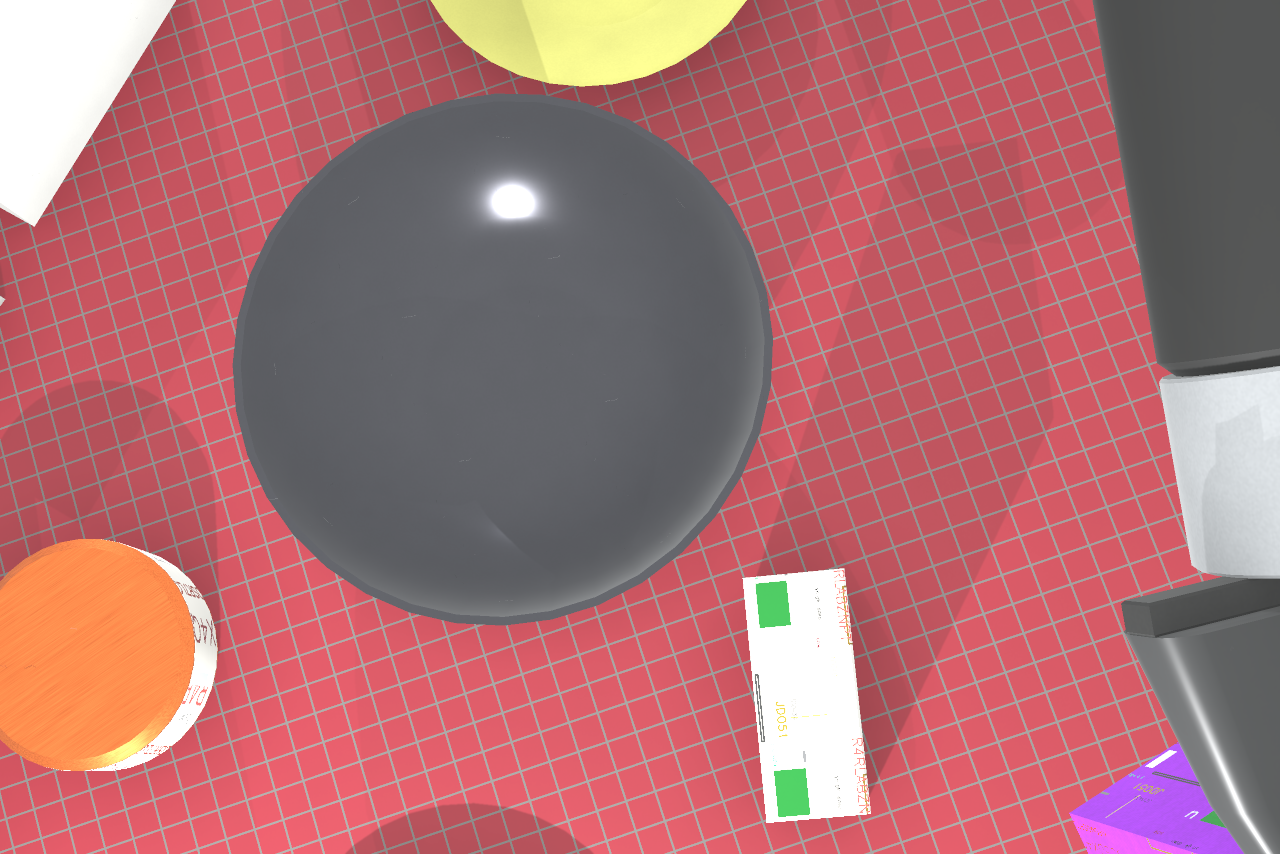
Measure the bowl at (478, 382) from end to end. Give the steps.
Real size ≈ 19.3 cm
Edge pixels: (310, 551), (695, 167)
Size in pixels = √((695 − 310)² + (551 − 167)²) = 544 px
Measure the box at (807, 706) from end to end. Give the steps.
Real size ≈ 8.0 cm
Edge pixels: (794, 573), (818, 817)
Size in pixels = √((818 − 794)² + (817 − 573)²) = 245 px
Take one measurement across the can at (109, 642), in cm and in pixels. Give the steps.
Real size ≈ 8.3 cm
Edge pixels: (109, 541), (109, 770)
Size in pixels = 770 − 541 = 229 px
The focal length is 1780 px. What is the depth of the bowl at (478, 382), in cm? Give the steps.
Distance from the camera = focal length × real size / size in pixels = 1780 × 19.3 / 544 = 63.2 cm
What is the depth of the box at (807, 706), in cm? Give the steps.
Distance from the camera = focal length × real size / size in pixels = 1780 × 8.0 / 245 = 58.1 cm
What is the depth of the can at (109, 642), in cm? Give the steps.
Distance from the camera = focal length × real size / size in pixels = 1780 × 8.3 / 229 = 64.5 cm
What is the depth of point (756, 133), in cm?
70.2
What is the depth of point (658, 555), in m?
0.619
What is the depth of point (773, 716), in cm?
58.6
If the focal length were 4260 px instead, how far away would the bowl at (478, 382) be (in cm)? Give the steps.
Distance from the camera = focal length × real size / size in pixels = 4260 × 19.3 / 544 = 151.1 cm
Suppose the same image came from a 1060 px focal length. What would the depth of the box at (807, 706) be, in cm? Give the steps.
Distance from the camera = focal length × real size / size in pixels = 1060 × 8.0 / 245 = 34.6 cm
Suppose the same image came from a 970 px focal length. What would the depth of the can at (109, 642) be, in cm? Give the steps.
Distance from the camera = focal length × real size / size in pixels = 970 × 8.3 / 229 = 35.2 cm
